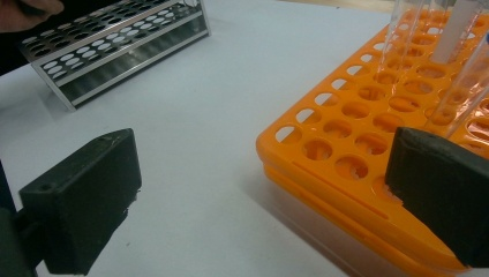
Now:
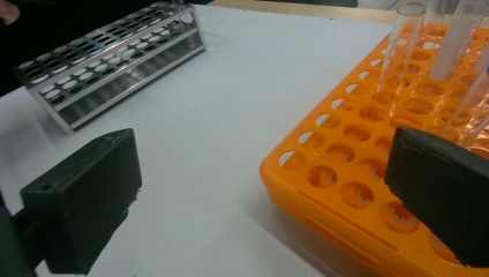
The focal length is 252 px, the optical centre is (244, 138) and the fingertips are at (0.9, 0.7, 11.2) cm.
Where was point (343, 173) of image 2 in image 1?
[338, 147]
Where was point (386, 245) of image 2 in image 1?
[377, 213]
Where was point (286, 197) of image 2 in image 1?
[280, 169]
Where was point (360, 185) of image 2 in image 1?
[355, 159]
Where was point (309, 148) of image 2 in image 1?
[307, 123]
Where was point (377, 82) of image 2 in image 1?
[378, 64]
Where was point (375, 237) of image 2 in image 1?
[366, 206]
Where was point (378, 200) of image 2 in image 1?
[372, 172]
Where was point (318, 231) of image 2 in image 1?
[312, 205]
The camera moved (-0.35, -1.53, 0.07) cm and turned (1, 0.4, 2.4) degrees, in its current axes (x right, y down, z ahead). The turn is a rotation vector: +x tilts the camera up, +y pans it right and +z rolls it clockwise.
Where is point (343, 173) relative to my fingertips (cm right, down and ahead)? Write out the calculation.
Match in image 1: (338, 147)
Lens distortion: small
With the camera's turn undone = (338, 147) rotated by (-1, -0.4, -2.4) degrees = (336, 147)
Shift in y = 147 - 173 = -26 px
Pixels from centre = 147 - 138 = 9 px
Depth = (focal length * move down - pixels from centre * move ahead) / shift = (252 * (-1.53) - 9 * 0.07) / (-26) = (-385.56 - 0.63) / (-26) = -386.19 / (-26) = 14.9 cm
Right of the camera = (x - centre x) * depth / focal length = (343 - 244) * 14.9 / 252 = 5.9 cm
Down from the camera = (y - centre y) * depth / focal length = (173 - 138) * 14.9 / 252 = 2.1 cm
From the fingertips = (right, down, depth) - fingertips = (5.9, 2.1, 14.9) - (0.9, 0.7, 11.2) = (5.0, 1.4, 3.7) cm
Between the fingers? no
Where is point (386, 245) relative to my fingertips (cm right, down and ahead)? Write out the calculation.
Match in image 1: (377, 213)
Lens distortion: small
With the camera's turn undone = (377, 213) rotated by (-1, -0.4, -2.4) degrees = (379, 212)
Shift in y = 212 - 245 = -33 px
Pixels from centre = 212 - 138 = 74 px
Depth = (focal length * move down - pixels from centre * move ahead) / shift = (252 * (-1.53) - 74 * 0.07) / (-33) = (-385.56 - 5.18) / (-33) = -390.74 / (-33) = 11.8 cm
Right of the camera: about 6.8 cm
Down from the camera: about 5.1 cm
From the fingertips = (right, down, depth) - fingertips = (6.8, 5.1, 11.8) - (0.9, 0.7, 11.2) = (5.9, 4.4, 0.6) cm
Between the fingers? no
